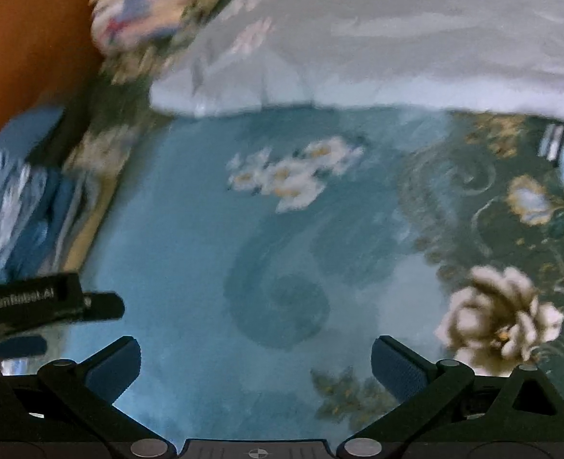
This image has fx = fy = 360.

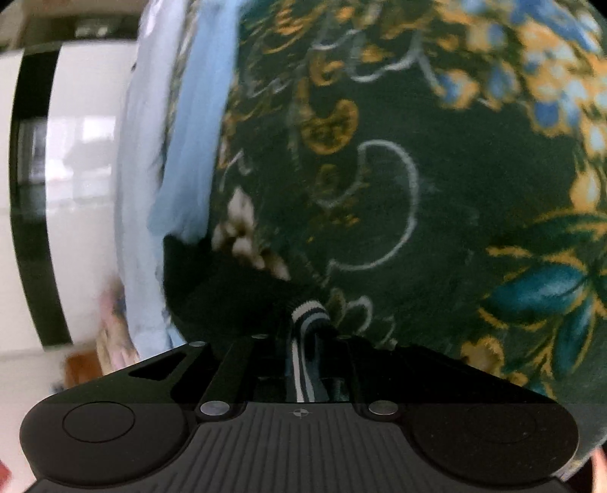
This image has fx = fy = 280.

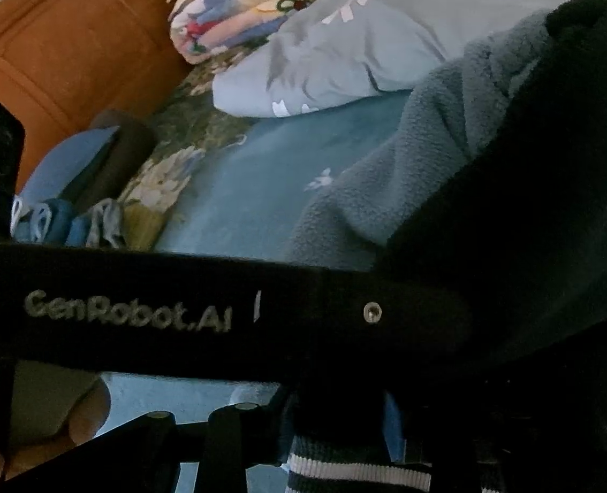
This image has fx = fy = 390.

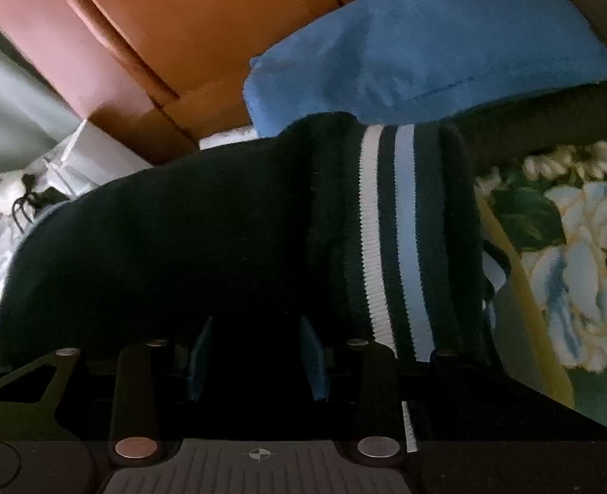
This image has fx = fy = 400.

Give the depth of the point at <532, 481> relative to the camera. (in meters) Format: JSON {"estimate_m": 0.046}
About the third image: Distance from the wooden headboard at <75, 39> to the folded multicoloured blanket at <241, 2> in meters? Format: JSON {"estimate_m": 0.446}
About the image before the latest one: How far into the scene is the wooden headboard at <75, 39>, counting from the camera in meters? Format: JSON {"estimate_m": 0.832}
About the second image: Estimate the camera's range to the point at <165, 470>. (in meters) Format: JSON {"estimate_m": 0.035}
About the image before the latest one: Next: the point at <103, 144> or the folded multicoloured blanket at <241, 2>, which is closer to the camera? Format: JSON {"estimate": "point at <103, 144>"}
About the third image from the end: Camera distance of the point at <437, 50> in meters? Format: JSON {"estimate_m": 0.083}
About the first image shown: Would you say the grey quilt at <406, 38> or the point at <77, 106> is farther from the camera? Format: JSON {"estimate": "point at <77, 106>"}
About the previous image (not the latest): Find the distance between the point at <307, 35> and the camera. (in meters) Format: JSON {"estimate_m": 0.522}
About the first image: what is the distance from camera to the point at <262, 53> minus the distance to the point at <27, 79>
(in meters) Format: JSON {"estimate_m": -0.209}
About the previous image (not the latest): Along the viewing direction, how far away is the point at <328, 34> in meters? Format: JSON {"estimate_m": 0.490}
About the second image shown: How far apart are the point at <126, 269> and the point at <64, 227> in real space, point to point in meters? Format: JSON {"estimate_m": 1.227}
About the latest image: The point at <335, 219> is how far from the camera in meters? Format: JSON {"estimate_m": 0.148}
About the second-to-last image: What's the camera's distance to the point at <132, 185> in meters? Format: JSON {"estimate_m": 0.748}
